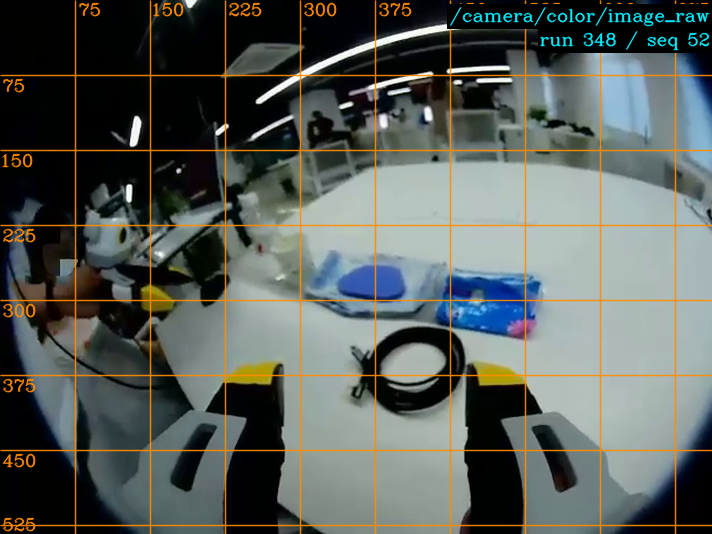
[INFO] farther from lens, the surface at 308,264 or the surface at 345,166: The surface at 345,166.
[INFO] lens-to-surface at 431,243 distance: 43.9 cm.
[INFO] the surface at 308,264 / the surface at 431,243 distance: 22.9 cm.
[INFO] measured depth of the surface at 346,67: 309.4 cm.
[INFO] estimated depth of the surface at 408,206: 61.6 cm.
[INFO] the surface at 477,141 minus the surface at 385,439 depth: 148.7 cm.
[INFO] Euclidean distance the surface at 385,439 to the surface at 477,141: 210.3 cm.
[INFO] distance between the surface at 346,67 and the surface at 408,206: 410.8 cm.
